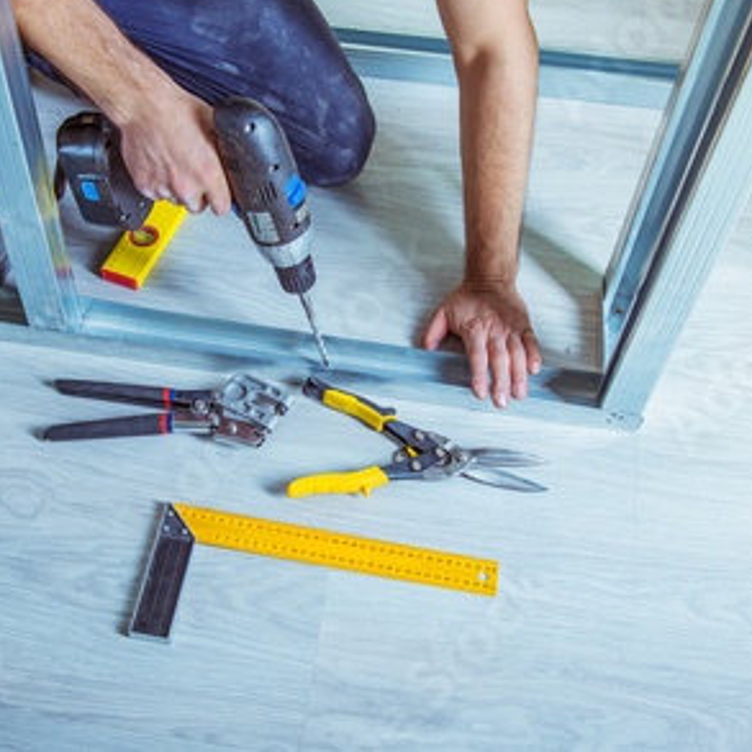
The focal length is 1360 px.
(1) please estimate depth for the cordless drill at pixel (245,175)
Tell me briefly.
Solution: About 1092 mm from the camera.
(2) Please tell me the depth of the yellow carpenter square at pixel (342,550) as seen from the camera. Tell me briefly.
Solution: Around 1156 mm.
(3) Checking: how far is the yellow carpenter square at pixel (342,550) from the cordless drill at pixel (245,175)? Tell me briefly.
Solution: Estimated: 327 mm.
